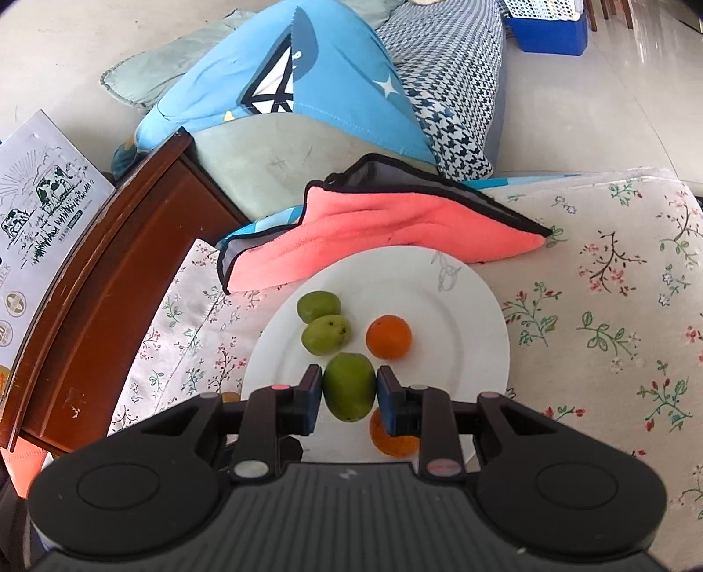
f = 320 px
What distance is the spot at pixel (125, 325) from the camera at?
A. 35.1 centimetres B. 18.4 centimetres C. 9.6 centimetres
A
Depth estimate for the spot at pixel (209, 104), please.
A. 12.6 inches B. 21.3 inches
A
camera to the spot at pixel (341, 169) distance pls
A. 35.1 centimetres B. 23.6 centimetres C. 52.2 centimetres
A
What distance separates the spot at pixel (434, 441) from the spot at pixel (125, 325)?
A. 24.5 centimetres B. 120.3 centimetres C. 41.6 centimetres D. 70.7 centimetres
C
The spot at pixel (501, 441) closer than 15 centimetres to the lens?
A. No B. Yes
B
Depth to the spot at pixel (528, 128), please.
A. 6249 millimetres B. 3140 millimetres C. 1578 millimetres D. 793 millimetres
D
